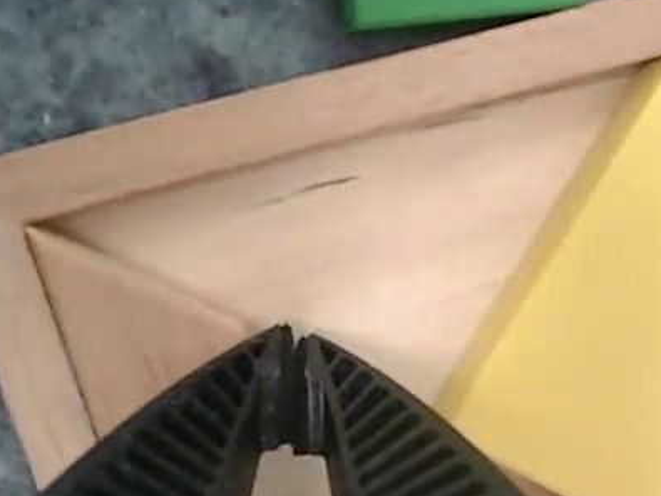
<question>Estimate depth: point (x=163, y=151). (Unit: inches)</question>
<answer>4.3</answer>
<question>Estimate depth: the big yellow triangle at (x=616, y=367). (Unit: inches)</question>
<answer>4.9</answer>
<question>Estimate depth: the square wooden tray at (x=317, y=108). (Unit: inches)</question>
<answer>4.4</answer>
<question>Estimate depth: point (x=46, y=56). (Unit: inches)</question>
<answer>4.3</answer>
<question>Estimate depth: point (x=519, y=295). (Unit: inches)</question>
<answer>4.8</answer>
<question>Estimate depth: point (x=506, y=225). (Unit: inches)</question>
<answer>4.8</answer>
